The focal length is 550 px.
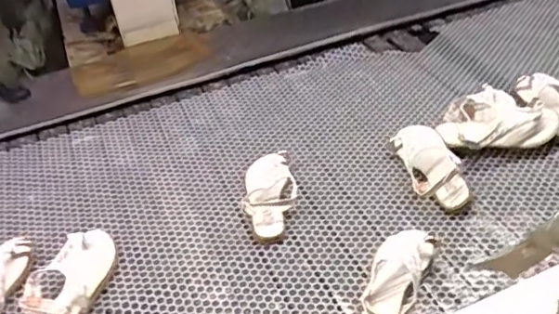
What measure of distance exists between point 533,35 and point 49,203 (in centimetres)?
128.4

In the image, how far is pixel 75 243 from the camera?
3.152ft

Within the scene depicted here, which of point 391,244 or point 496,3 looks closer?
point 391,244

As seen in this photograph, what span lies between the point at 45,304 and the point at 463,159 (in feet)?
2.574

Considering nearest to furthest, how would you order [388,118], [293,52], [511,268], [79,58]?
[511,268], [388,118], [293,52], [79,58]

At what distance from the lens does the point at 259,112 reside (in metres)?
1.279

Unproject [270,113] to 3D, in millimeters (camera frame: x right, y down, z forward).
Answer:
(-20, -100, 1278)

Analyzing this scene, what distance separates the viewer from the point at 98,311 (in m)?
0.880

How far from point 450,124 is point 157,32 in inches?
31.76

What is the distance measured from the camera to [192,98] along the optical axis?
1397 mm

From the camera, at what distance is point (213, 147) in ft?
4.100

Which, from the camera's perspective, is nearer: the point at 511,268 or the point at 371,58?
the point at 511,268

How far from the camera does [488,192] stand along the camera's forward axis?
1.010m

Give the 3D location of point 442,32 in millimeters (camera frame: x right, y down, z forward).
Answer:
(426, -326, 1449)

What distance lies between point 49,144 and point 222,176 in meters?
0.486

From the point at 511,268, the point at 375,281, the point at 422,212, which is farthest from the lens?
the point at 422,212

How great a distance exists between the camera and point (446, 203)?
973 mm

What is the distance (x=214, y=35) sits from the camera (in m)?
1.539

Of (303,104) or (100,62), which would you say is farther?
(100,62)

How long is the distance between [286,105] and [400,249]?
533 millimetres

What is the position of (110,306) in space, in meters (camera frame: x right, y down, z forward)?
(-0.274, 0.243, 0.903)

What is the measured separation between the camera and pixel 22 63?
2.140 meters

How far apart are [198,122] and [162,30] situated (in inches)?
11.93
